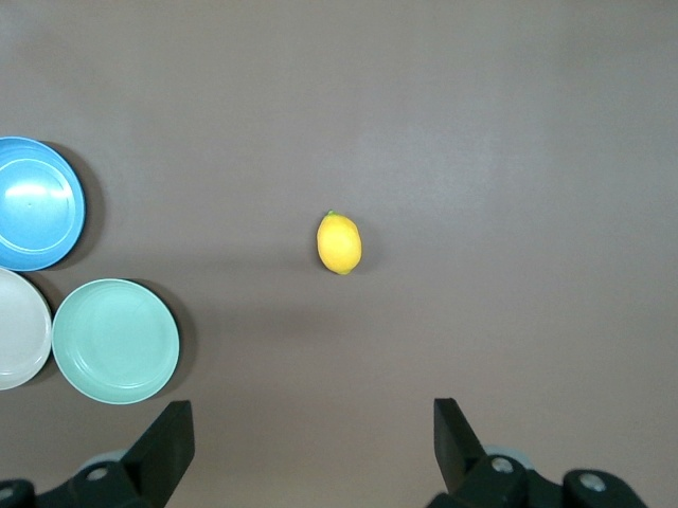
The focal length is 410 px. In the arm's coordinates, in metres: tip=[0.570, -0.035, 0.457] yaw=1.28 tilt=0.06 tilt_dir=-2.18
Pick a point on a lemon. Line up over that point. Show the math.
Lemon: at (340, 246)
Where the gripper would land: (347, 269)
Gap right in the picture ≈ -0.008 m
Gap up in the picture ≈ 0.034 m
Picture right, in the arm's axes = (cos(yaw), sin(yaw)) = (cos(1.28), sin(1.28)) = (0.287, 0.958)
Picture up, in the arm's axes = (-sin(yaw), cos(yaw)) = (-0.958, 0.287)
Move = gap right × picture right + gap up × picture up = -0.008 × (0.287, 0.958) + 0.034 × (-0.958, 0.287) = (-0.035, 0.002) m
New position = tip + move = (0.570, -0.035) + (-0.035, 0.002) = (0.535, -0.033) m
Length of the move = √((-0.035)² + 0.002²) = 0.035 m
Lined up before the move (within 0.02 m)? 0.035 ≥ 0.02, so no
